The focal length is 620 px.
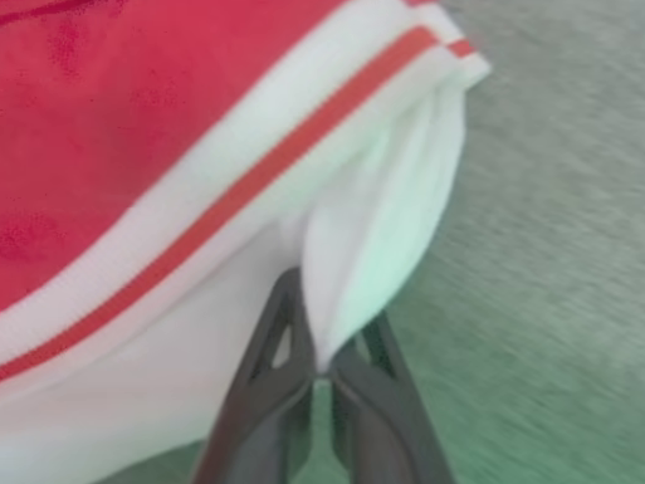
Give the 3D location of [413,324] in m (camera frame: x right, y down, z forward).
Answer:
(0.016, 0.015, 0.116)

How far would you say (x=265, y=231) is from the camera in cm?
10.2

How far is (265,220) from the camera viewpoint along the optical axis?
0.102 metres

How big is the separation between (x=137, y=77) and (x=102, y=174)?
0.018 meters

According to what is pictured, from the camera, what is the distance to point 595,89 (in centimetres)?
12.5

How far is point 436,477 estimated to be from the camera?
65 millimetres

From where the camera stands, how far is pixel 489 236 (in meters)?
0.118

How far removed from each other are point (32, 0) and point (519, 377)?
0.110m

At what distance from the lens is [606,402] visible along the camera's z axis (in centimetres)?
11.4

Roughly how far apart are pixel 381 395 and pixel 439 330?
44mm

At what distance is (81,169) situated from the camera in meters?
0.105

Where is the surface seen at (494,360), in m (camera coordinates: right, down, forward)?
(0.031, 0.021, 0.115)

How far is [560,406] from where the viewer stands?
11.3cm

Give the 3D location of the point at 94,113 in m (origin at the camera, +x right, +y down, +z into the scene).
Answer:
(-0.039, -0.022, 0.104)

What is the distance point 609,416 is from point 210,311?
0.235 ft

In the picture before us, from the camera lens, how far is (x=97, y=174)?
0.104 metres

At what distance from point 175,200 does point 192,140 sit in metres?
0.010

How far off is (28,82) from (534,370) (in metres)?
0.102
